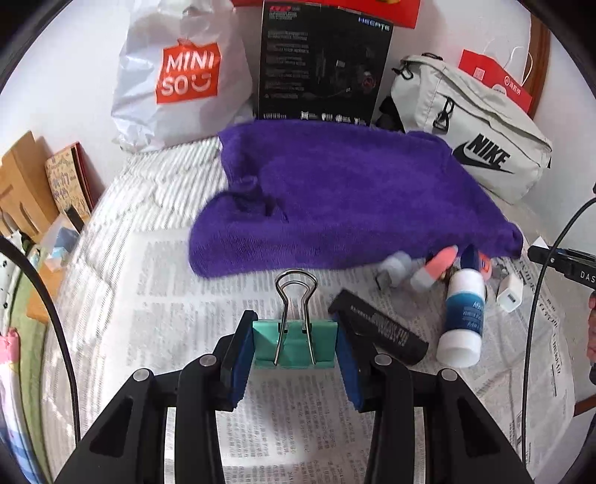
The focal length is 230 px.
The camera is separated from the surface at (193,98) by 0.226 m.
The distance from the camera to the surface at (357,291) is 0.172 m.
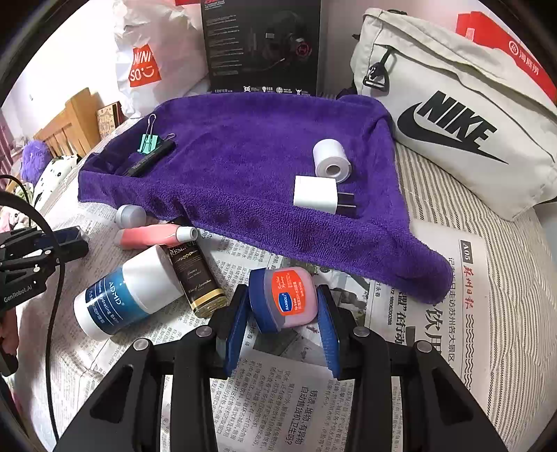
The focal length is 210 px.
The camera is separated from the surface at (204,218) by 0.142 m.
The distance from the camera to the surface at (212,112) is 0.268 m.
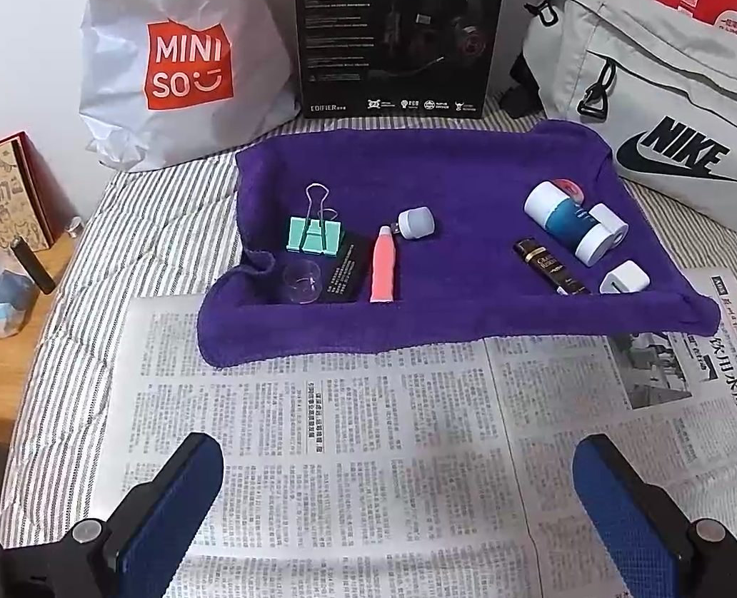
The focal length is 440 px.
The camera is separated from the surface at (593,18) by 0.326 m.
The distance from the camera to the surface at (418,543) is 0.213 m.
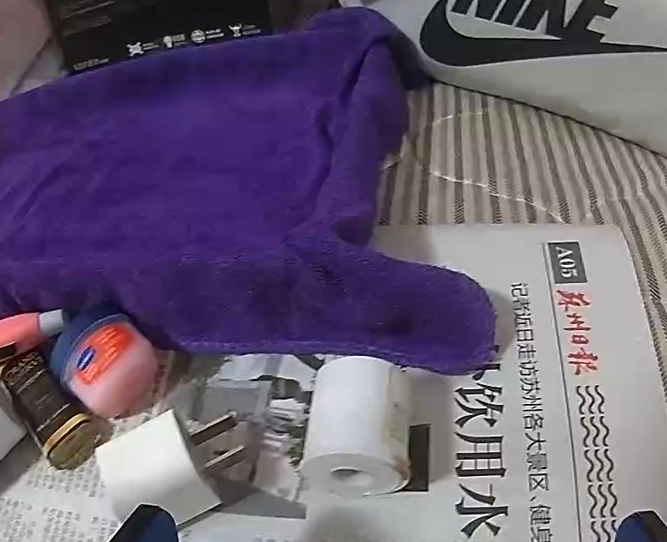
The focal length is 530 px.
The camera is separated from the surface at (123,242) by 0.242 m.
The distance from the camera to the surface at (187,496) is 0.135 m.
